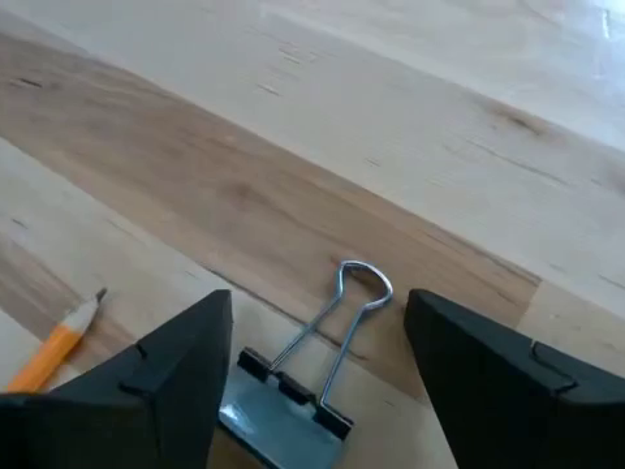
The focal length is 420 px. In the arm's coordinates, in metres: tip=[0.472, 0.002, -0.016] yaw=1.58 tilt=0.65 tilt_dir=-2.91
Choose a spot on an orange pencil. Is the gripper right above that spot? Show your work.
Orange pencil: at (59, 344)
Spot straight below the gripper: (326, 306)
Offset right in the picture ≈ -0.065 m
Offset up in the picture ≈ -0.010 m
Picture right, in the arm's axes = (cos(yaw), sin(yaw)) = (cos(1.58), sin(1.58)) = (-0.009, 1.000)
Picture up, in the arm's axes = (-sin(yaw), cos(yaw)) = (-1.000, -0.009)
Move = offset right * picture right + offset up * picture up = -0.065 * (-0.009, 1.000) + (-0.010) * (-1.000, -0.009) = (0.011, -0.065) m
New position = tip + move = (0.472, 0.002) + (0.011, -0.065) = (0.483, -0.063) m
Length of the move = sqrt(0.011^2 + (-0.065)^2) = 0.066 m
Lined up (within 0.02 m)? 0.066 >= 0.02, so no
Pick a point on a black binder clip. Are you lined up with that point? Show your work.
Black binder clip: at (284, 420)
Spot straight below the gripper: (326, 306)
Offset right in the picture ≈ -0.009 m
Offset up in the picture ≈ -0.026 m
Picture right, in the arm's axes = (cos(yaw), sin(yaw)) = (cos(1.58), sin(1.58)) = (-0.009, 1.000)
Picture up, in the arm's axes = (-sin(yaw), cos(yaw)) = (-1.000, -0.009)
Move = offset right * picture right + offset up * picture up = -0.009 * (-0.009, 1.000) + (-0.026) * (-1.000, -0.009) = (0.026, -0.009) m
New position = tip + move = (0.472, 0.002) + (0.026, -0.009) = (0.498, -0.007) m
Length of the move = sqrt(0.026^2 + (-0.009)^2) = 0.028 m
Lined up (within 0.02 m)? 0.028 >= 0.02, so no
